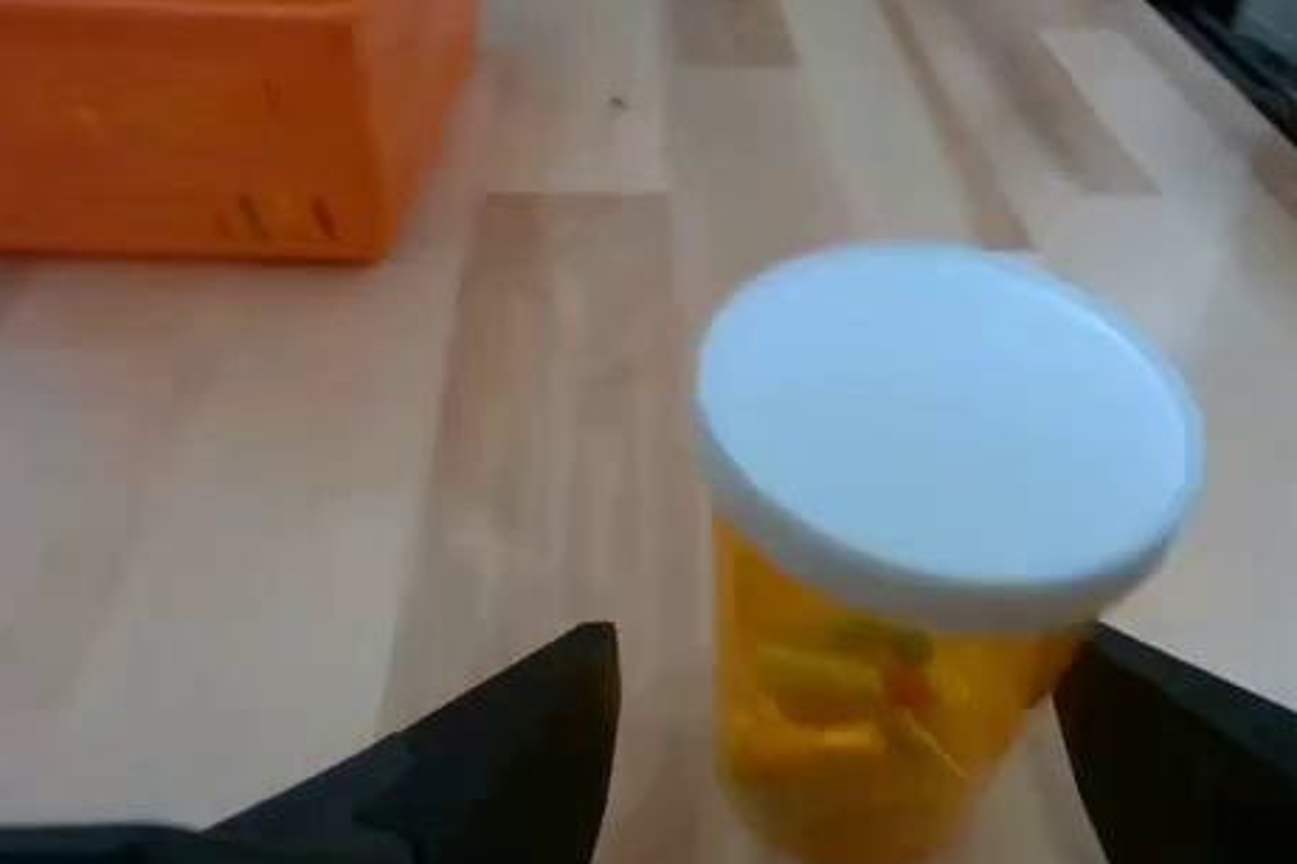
<question>how wide the white cap is?
A: 40 mm B: 61 mm</question>
<answer>A: 40 mm</answer>
<question>Please report the distance between the lens and the white cap.
A: 37 mm B: 73 mm</question>
<answer>B: 73 mm</answer>
